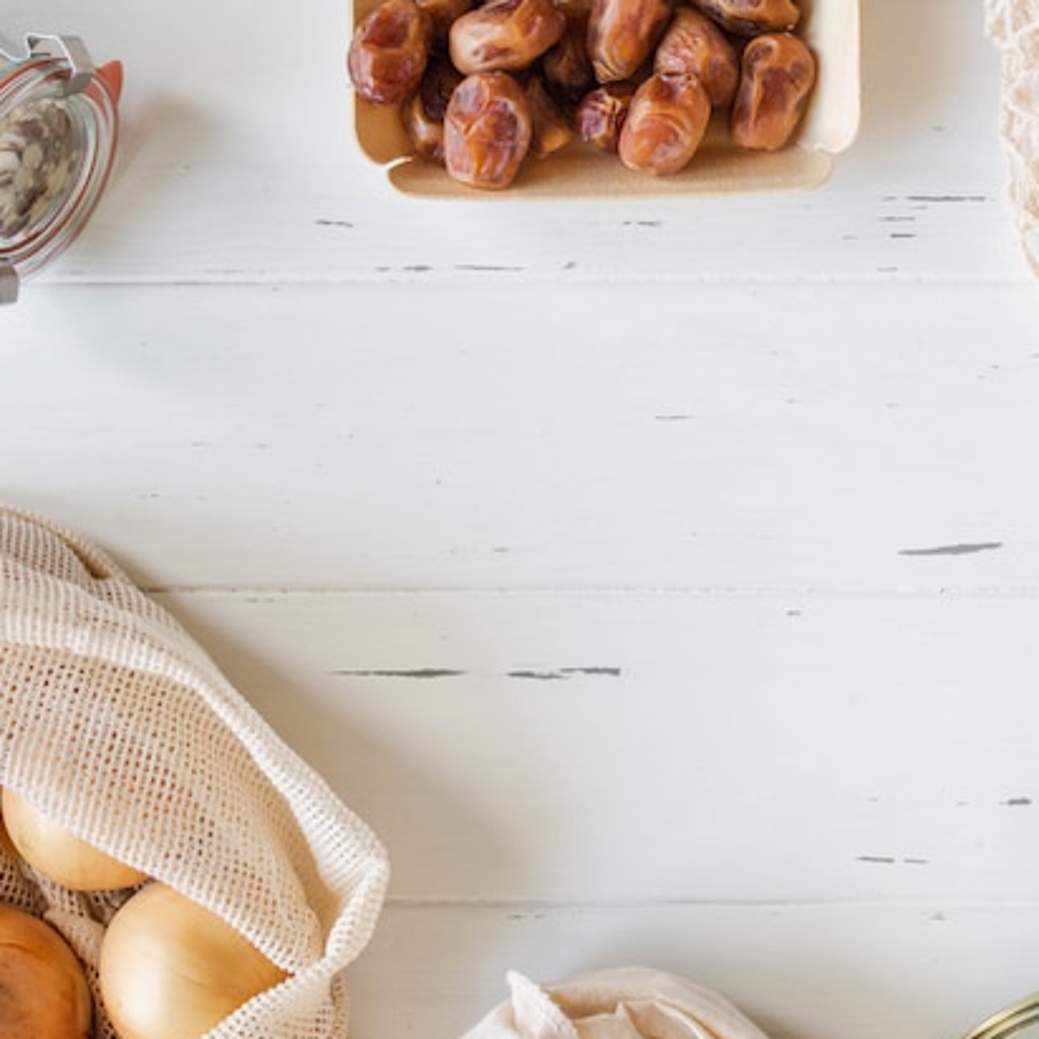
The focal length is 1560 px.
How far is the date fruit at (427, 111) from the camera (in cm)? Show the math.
Endpoints: (444, 57), (420, 157)
True span ≈ 4.8 cm
Apparent span = √((444 - 420)² + (157 - 57)²) = 103 px
Distance = focal length · true span / apparent span = 1560 · 4.8 / 103 = 72.7 cm
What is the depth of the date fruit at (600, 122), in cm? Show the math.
Endpoints: (618, 83), (598, 151)
True span ≈ 3.2 cm
Apparent span = √((618 - 598)² + (151 - 83)²) = 71 px
Distance = focal length · true span / apparent span = 1560 · 3.2 / 71 = 70.3 cm
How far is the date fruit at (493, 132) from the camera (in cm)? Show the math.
Endpoints: (487, 72), (487, 191)
True span ≈ 5.3 cm
Apparent span = 191 - 72 = 119 px
Distance = focal length · true span / apparent span = 1560 · 5.3 / 119 = 69.5 cm
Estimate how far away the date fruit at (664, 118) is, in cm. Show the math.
Endpoints: (664, 72), (664, 177)
True span ≈ 4.7 cm
Apparent span = 177 - 72 = 105 px
Distance = focal length · true span / apparent span = 1560 · 4.7 / 105 = 69.8 cm
